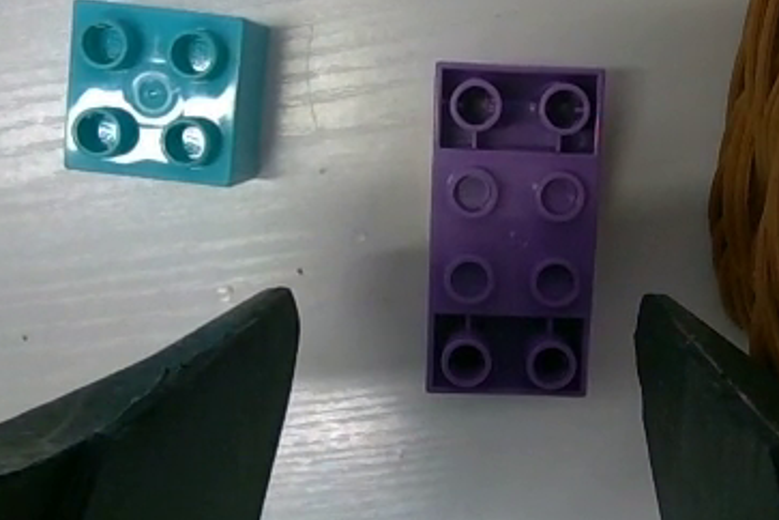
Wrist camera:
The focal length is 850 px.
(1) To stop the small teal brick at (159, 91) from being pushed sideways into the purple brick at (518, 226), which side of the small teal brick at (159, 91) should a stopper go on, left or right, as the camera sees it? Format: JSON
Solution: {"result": "right"}
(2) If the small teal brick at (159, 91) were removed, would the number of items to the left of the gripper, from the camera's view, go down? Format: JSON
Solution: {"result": "yes"}
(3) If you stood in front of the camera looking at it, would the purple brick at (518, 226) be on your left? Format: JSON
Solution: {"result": "yes"}
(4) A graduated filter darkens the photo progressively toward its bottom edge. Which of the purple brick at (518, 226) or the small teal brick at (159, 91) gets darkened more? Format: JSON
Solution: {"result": "the purple brick"}
